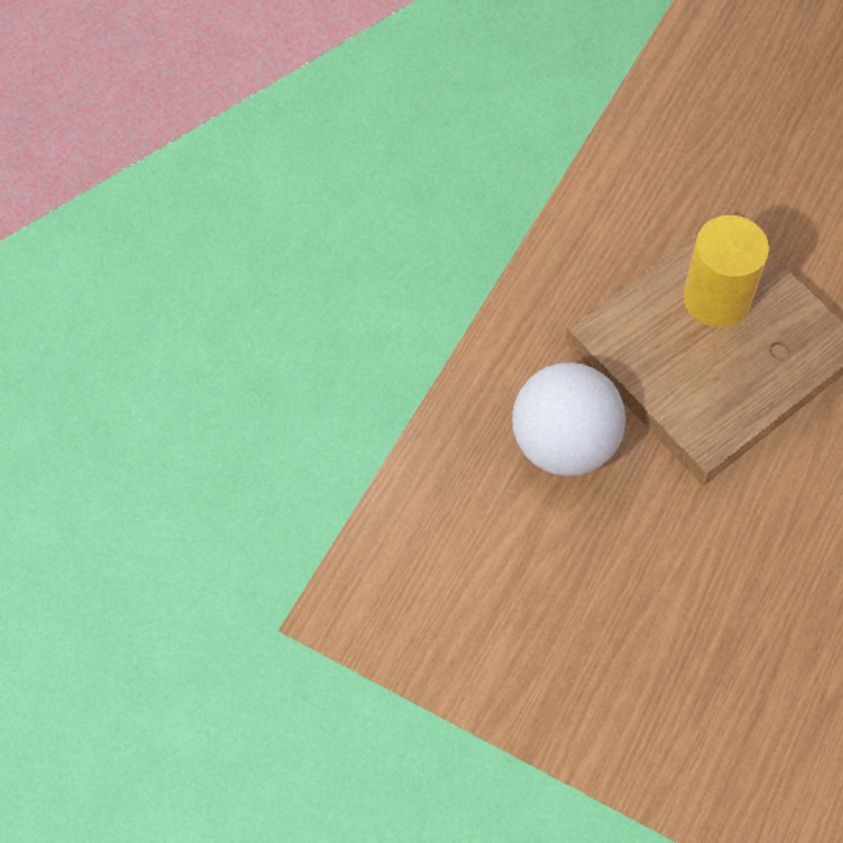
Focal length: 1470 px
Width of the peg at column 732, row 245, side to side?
About 4 centimetres.
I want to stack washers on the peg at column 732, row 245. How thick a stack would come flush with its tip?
About 6 centimetres.
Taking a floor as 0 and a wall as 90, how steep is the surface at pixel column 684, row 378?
About 0 degrees.
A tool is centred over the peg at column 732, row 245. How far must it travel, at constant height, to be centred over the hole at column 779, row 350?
About 5 centimetres.
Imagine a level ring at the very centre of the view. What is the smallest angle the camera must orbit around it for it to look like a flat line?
About 64 degrees.
